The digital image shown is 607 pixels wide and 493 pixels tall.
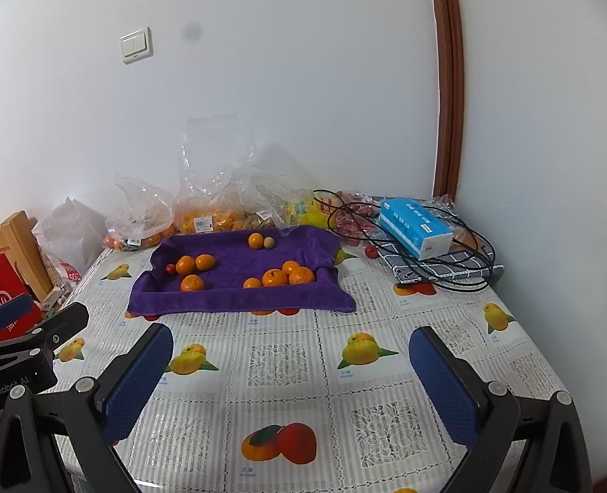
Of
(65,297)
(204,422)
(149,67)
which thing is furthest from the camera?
(65,297)

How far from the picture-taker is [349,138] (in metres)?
0.688

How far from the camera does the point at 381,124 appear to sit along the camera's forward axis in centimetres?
67.2

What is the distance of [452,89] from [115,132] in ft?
3.042

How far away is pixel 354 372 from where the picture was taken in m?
0.332

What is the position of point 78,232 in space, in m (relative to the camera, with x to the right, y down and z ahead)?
(-0.656, -0.041, 0.617)

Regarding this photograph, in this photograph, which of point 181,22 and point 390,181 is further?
point 390,181

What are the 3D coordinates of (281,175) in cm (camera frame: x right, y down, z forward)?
(-5.7, -19.0, 72.4)

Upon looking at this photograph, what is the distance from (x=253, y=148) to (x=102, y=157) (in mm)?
489

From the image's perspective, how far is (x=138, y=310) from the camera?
0.430 meters

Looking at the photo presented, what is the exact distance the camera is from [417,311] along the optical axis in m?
0.418

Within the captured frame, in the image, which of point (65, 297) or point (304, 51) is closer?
point (304, 51)

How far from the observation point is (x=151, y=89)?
560mm

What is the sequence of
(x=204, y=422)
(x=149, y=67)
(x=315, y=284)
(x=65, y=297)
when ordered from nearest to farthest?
1. (x=204, y=422)
2. (x=315, y=284)
3. (x=149, y=67)
4. (x=65, y=297)

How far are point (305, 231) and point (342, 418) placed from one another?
0.401m

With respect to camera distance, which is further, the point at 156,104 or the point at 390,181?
the point at 390,181

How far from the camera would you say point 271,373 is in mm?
337

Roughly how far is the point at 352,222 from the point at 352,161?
0.204 meters

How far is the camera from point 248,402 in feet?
0.981

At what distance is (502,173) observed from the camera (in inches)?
19.27

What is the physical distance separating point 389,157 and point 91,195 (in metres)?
0.922

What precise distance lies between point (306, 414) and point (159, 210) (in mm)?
506

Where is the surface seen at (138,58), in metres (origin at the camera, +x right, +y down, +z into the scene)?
(-0.421, -0.489, 0.502)
